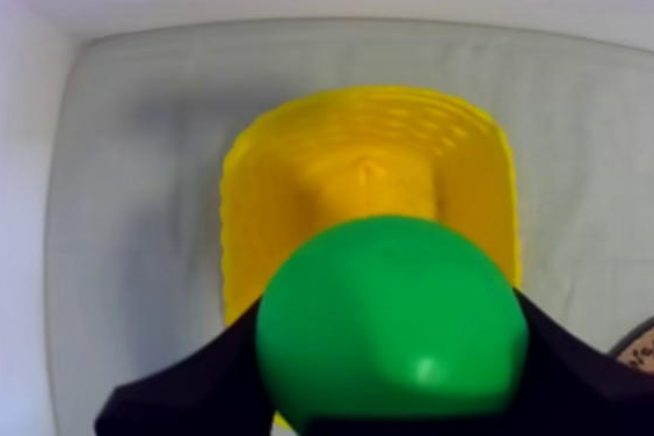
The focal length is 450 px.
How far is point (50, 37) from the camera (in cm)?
36.4
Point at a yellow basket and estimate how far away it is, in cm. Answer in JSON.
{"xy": [242, 232], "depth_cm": 28.8}
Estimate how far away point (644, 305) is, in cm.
38.8
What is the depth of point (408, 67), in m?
0.409
